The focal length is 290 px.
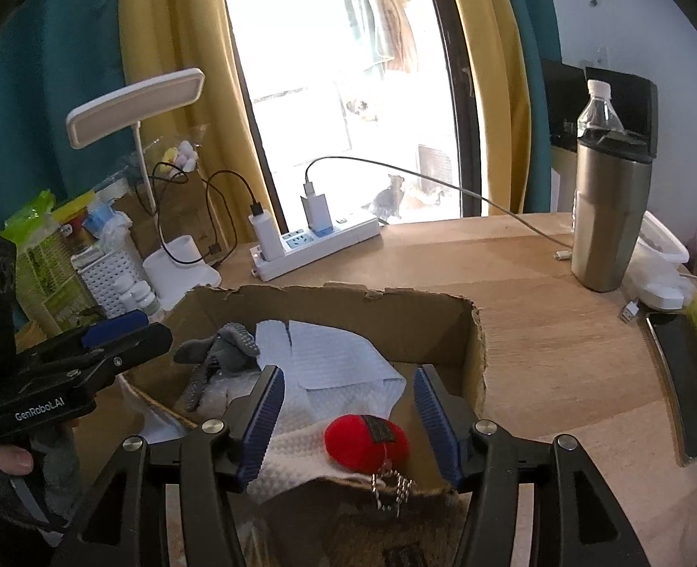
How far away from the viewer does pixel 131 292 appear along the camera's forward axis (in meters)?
0.32

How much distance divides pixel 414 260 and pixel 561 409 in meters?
0.24

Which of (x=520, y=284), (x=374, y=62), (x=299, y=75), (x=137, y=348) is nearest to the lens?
(x=137, y=348)

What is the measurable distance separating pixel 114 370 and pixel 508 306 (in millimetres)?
316

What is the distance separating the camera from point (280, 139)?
165.8cm

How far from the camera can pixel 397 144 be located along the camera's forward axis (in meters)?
1.53

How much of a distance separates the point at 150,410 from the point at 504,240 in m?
0.43

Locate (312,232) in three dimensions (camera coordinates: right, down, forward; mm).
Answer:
(-52, -74, 418)

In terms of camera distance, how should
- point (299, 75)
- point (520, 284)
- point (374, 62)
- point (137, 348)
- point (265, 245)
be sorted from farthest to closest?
point (299, 75), point (374, 62), point (265, 245), point (520, 284), point (137, 348)

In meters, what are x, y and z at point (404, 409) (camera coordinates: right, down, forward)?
(0.040, 0.090, 0.191)

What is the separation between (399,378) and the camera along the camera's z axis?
20.3cm

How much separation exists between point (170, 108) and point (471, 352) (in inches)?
14.32

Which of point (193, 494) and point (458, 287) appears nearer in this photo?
point (193, 494)

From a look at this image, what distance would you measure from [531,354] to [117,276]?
0.53m

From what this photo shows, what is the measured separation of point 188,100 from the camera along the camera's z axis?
0.778 ft

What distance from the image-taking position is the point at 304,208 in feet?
1.37

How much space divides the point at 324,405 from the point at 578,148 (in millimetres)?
332

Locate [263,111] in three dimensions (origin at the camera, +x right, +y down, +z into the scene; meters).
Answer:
(-0.532, -1.088, 1.549)

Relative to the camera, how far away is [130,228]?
38.5 centimetres

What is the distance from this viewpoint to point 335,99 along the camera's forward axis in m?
1.42

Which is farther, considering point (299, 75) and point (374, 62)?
point (299, 75)

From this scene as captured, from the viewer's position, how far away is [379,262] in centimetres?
37.1

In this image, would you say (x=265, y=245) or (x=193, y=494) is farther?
(x=265, y=245)
